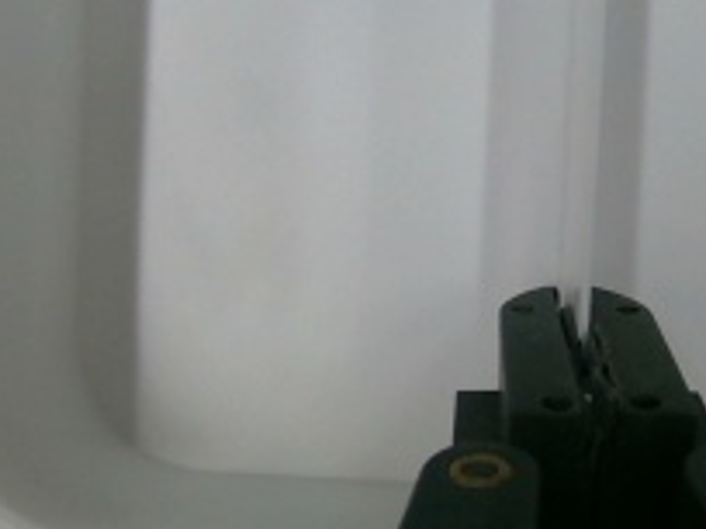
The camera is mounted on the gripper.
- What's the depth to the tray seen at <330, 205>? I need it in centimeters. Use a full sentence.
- Measured from the camera, the tray seen at <330, 205> is 20.6 cm away.
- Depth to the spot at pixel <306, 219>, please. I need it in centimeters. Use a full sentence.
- In this image, the depth of the spot at pixel <306, 219> is roughly 20.8 cm.
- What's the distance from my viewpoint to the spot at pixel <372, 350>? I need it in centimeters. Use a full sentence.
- From the viewpoint of this photo, the spot at pixel <372, 350> is 20.2 cm away.
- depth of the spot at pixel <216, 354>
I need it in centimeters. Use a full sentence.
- The spot at pixel <216, 354> has a depth from the camera of 21.0 cm.
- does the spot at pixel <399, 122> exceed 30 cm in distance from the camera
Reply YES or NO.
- NO.
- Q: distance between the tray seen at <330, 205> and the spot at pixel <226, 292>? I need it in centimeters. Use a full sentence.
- The spot at pixel <226, 292> lies at a distance from the tray seen at <330, 205> of about 3.6 cm.
